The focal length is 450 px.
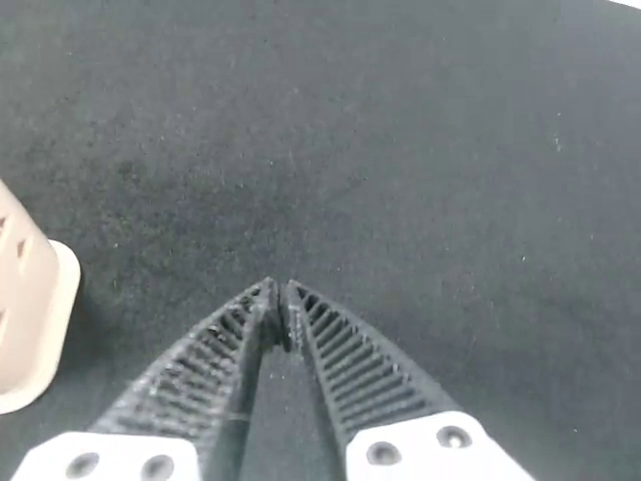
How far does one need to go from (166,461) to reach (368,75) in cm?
24.9

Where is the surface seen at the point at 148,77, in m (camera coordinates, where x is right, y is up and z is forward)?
(-0.094, 0.089, 0.258)

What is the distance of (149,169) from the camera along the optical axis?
232mm

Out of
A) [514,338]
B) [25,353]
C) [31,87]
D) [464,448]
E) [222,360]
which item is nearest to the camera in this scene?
[464,448]

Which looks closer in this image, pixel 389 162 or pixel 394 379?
pixel 394 379

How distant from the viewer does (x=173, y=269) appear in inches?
8.28

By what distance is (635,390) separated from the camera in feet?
0.689

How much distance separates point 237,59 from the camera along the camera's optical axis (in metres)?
0.271

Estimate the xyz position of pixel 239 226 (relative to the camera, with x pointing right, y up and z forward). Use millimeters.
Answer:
(-37, 4, 223)

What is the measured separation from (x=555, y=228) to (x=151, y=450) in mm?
232

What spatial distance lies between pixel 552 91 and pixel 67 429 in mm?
317

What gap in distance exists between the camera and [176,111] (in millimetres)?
250

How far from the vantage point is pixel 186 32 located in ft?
0.907

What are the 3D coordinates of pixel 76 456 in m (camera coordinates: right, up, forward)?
(-0.039, -0.036, 0.074)

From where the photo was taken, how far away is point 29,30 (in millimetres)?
264

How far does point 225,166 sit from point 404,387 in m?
0.173

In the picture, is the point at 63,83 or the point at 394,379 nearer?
the point at 394,379

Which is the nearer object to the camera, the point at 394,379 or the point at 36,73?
the point at 394,379

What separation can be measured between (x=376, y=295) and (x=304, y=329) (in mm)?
108

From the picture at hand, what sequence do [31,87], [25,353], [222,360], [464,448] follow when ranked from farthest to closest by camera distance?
[31,87] → [25,353] → [222,360] → [464,448]

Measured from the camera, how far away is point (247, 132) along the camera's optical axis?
24.9 cm

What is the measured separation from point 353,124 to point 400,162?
0.115 ft

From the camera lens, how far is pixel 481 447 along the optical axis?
77 millimetres
